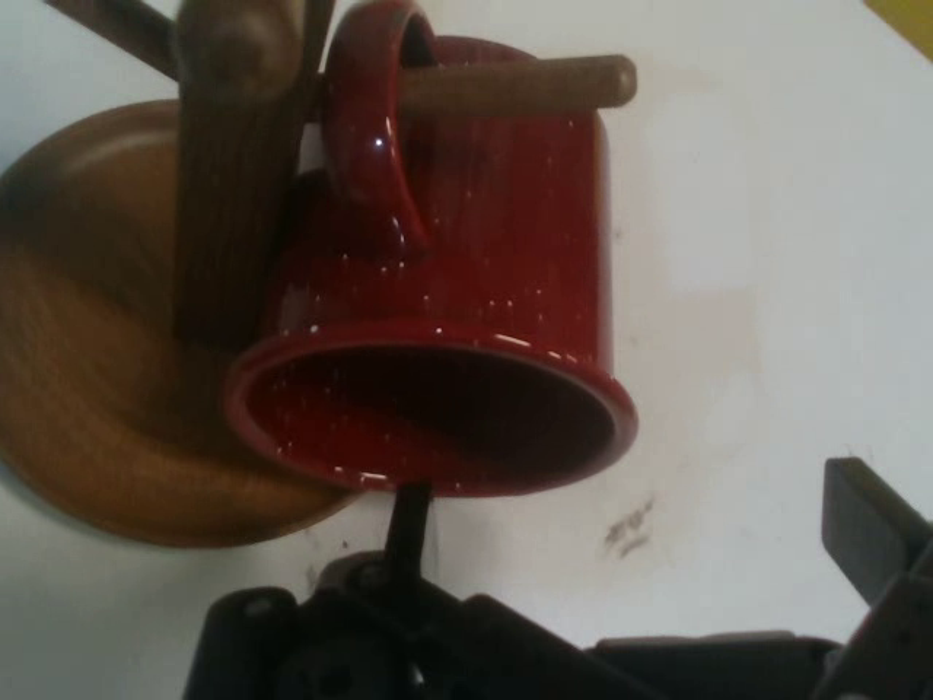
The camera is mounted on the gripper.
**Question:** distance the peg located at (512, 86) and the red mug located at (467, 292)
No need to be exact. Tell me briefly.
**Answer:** roughly 0.04m

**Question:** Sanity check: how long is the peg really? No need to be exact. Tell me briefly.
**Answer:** Looks like 0.04m.

